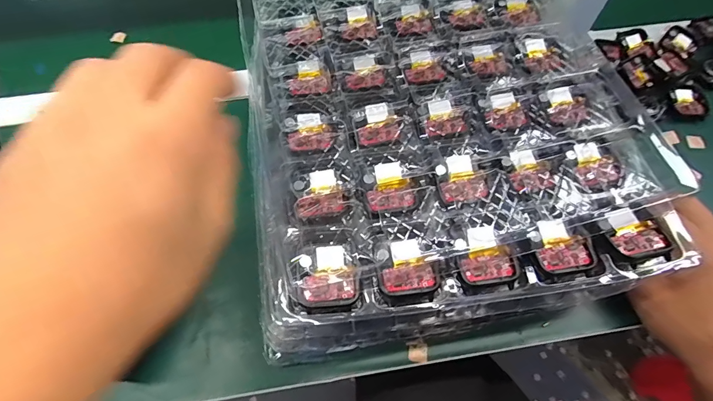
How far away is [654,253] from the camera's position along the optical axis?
22.7 centimetres

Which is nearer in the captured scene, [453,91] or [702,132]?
[453,91]

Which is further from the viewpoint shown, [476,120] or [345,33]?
[345,33]

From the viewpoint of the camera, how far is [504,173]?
0.831 feet

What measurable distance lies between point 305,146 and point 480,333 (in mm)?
206

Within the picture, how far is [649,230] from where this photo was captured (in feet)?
0.78

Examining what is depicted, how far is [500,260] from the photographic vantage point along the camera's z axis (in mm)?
231

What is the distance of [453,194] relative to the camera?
0.819 feet

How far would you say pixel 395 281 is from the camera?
0.22 metres

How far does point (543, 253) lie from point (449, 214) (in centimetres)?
6.4

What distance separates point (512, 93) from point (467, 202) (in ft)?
0.34

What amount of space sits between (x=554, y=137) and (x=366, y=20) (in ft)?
0.59

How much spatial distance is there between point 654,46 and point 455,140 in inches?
13.62

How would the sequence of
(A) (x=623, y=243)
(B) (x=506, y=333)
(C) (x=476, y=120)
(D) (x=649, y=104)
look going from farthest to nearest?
(D) (x=649, y=104), (B) (x=506, y=333), (C) (x=476, y=120), (A) (x=623, y=243)

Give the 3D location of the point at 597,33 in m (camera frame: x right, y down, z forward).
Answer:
(0.279, -0.193, 0.436)

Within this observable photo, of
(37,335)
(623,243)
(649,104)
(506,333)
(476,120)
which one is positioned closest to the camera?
(37,335)

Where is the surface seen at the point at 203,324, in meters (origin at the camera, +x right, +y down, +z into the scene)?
(-0.126, 0.103, 0.316)

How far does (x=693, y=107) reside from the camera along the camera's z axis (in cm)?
40.0

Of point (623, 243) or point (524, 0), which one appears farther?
point (524, 0)

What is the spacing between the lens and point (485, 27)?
1.032 feet

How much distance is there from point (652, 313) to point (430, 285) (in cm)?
19.9

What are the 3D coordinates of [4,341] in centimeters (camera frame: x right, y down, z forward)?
(-10.7, 4.3, 11.7)

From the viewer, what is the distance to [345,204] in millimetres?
244
